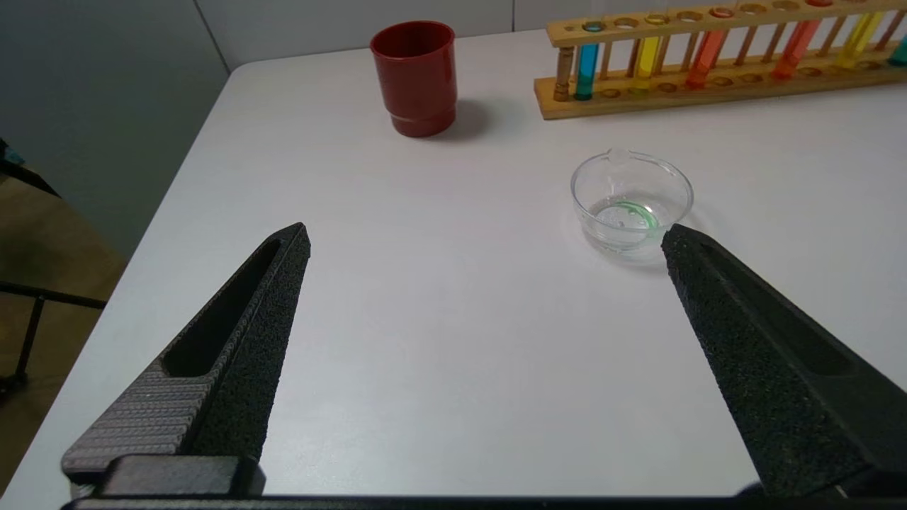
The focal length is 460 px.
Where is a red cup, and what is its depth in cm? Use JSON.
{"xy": [426, 69], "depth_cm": 42.1}
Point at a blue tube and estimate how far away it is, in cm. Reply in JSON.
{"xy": [590, 50], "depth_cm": 43.2}
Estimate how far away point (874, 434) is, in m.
0.065
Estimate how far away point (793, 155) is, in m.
0.413
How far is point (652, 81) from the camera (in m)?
0.490
